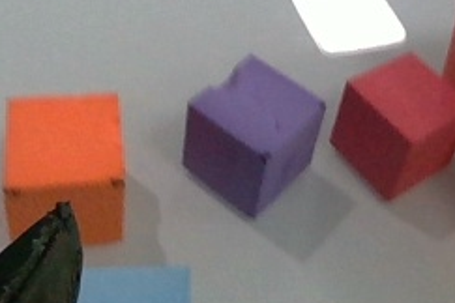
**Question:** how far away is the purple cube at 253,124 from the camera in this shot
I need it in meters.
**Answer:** 0.422 meters

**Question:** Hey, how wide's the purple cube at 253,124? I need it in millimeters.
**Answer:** 83 millimeters

